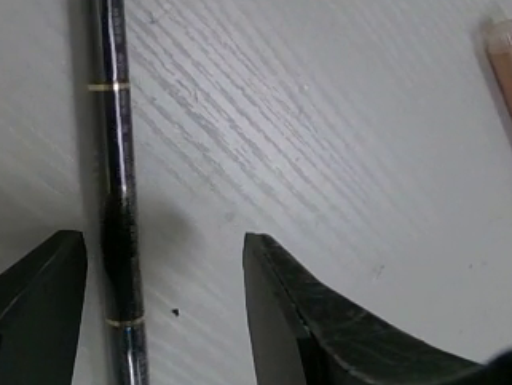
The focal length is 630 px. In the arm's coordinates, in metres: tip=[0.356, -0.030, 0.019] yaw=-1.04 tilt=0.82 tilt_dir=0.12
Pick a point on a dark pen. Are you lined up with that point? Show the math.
Dark pen: pixel (112, 184)
Spot straight below the gripper: (147, 234)
Gap right in the image ≈ -0.010 m
Gap up in the image ≈ 0.014 m
Image right, in the arm's axes = (cos(yaw), sin(yaw)) = (cos(-1.04), sin(-1.04)) = (0.506, -0.862)
Image up, in the arm's axes = (-sin(yaw), cos(yaw)) = (0.862, 0.506)
Move = gap right × image right + gap up × image up = -0.010 × (0.506, -0.862) + 0.014 × (0.862, 0.506) = (0.007, 0.016) m
Goal = tip + move = (0.356, -0.030) + (0.007, 0.016) = (0.363, -0.014) m
Distance to move = √(0.007² + 0.016²) = 0.017 m
Lined up (within 0.02 m)? 0.017 < 0.02, so yes
